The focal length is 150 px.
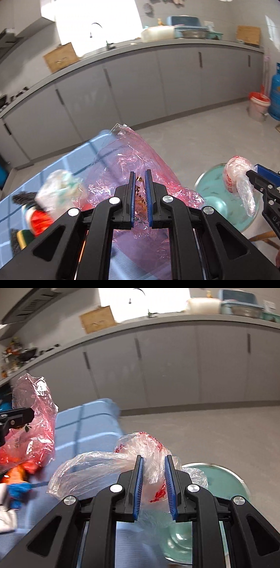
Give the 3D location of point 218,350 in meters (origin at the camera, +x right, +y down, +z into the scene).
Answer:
(0.548, -0.548, 0.866)

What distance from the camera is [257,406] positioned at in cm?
103.7

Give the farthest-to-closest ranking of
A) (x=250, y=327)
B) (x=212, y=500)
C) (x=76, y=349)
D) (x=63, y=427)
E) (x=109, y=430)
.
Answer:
(x=76, y=349) > (x=250, y=327) > (x=63, y=427) > (x=109, y=430) > (x=212, y=500)

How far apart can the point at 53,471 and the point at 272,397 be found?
1.565m

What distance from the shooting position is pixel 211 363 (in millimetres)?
938

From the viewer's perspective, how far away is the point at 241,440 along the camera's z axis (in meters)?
0.838

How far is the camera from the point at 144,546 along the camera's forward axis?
151 millimetres

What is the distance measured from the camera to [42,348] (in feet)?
5.256

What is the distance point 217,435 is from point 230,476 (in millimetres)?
745

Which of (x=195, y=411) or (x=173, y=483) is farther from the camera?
(x=195, y=411)

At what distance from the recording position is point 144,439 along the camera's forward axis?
146 mm

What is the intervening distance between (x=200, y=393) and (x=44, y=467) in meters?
1.126

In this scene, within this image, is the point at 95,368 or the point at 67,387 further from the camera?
the point at 67,387

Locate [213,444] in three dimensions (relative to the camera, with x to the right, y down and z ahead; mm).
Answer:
(463, 109, 882)

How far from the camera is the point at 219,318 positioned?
71.4 cm

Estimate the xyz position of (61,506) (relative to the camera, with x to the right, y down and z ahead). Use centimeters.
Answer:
(-4.0, 3.9, 6.1)

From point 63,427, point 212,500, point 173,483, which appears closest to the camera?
point 212,500

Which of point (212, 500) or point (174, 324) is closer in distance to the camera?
point (212, 500)

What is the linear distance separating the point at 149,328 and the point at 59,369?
86.5 cm

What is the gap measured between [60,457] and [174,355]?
38.33 inches

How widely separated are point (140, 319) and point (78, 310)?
0.778 m

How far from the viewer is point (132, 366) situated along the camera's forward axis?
1.068 meters

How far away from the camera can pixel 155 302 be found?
115.9 cm
